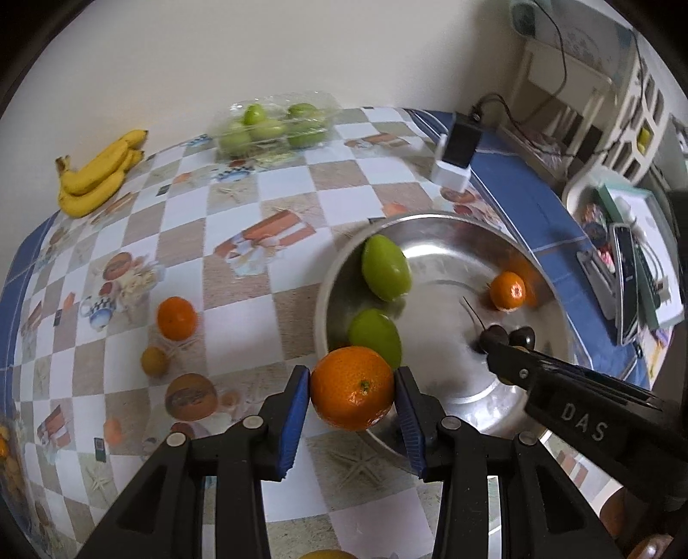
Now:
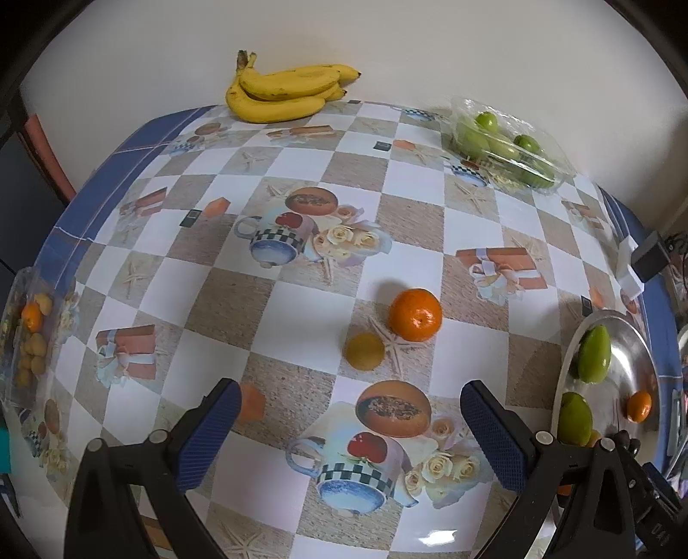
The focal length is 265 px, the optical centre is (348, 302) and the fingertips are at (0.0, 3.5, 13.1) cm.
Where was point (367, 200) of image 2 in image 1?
[150, 245]
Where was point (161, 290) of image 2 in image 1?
[56, 378]
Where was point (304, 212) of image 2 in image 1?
[113, 277]
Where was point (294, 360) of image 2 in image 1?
[125, 388]
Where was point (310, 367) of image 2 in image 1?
[134, 388]
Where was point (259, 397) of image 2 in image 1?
[117, 423]
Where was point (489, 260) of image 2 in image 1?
[245, 240]
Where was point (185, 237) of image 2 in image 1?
[58, 333]
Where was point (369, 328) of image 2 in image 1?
[157, 343]
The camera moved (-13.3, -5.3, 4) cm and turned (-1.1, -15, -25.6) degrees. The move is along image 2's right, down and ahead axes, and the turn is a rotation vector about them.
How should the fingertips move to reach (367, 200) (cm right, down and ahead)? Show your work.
Same point in image 1: (150, 245)
Lens distortion: too large to triangulate
Depth: about 24.9 cm
Right of the camera: about 1.8 cm
Down from the camera: about -10.2 cm
Offset = (right, down, depth) - fingertips = (1.8, -10.2, 24.9) - (0.0, 3.5, 13.1) = (1.8, -13.7, 11.8) cm
Between the fingers? no
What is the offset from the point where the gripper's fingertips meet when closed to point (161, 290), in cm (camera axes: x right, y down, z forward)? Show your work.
Same point in image 1: (56, 378)
Lens distortion: too large to triangulate
Depth: about 20.5 cm
Right of the camera: about -17.7 cm
Down from the camera: about -1.1 cm
Offset = (right, down, depth) - fingertips = (-17.7, -1.1, 20.5) - (0.0, 3.5, 13.1) = (-17.7, -4.6, 7.4) cm
Between the fingers? no
